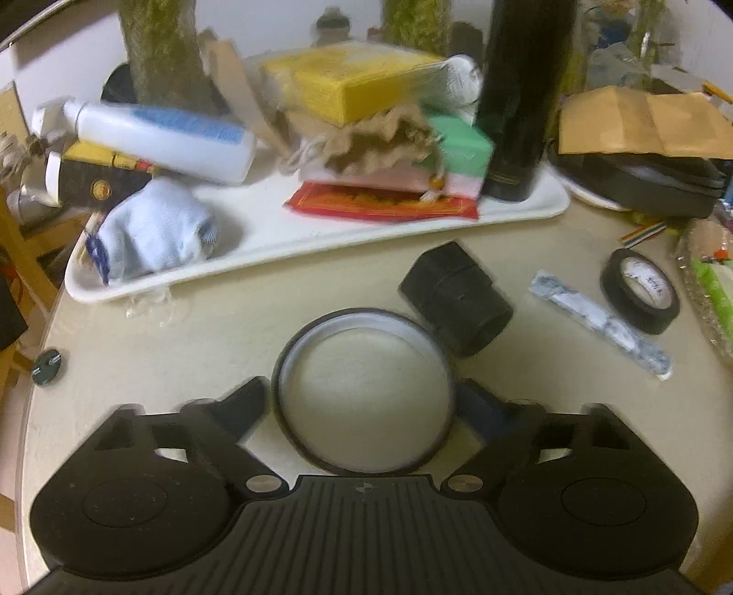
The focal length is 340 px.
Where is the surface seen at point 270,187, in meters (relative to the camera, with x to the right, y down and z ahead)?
(-0.075, -0.095, 0.256)

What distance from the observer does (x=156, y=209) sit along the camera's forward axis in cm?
18.0

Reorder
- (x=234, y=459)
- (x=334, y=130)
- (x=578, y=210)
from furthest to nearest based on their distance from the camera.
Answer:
(x=578, y=210)
(x=334, y=130)
(x=234, y=459)

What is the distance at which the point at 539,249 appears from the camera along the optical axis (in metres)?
0.225

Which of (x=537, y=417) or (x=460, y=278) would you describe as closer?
(x=537, y=417)

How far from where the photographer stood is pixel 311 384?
0.526 feet

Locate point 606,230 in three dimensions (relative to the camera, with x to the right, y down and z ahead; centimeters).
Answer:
(22.0, -6.8, 24.6)

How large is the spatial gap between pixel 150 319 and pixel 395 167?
0.184 metres

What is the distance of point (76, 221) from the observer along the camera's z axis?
401 millimetres

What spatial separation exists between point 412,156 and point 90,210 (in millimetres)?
263

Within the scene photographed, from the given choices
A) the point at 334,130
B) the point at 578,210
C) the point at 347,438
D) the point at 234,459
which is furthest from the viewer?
the point at 578,210

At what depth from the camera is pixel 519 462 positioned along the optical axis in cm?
6.5

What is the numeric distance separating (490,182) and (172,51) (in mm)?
313

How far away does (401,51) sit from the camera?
202mm

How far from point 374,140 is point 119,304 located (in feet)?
0.647

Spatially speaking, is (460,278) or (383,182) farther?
(383,182)

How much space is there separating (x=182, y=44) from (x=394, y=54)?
0.201 m

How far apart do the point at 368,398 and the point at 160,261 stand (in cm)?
14.7

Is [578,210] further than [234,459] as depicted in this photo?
Yes

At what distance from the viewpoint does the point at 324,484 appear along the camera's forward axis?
0.062 metres

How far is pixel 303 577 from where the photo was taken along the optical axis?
0.038 metres

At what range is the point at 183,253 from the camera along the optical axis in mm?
185

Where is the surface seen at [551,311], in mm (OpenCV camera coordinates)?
(116, 3, 189)
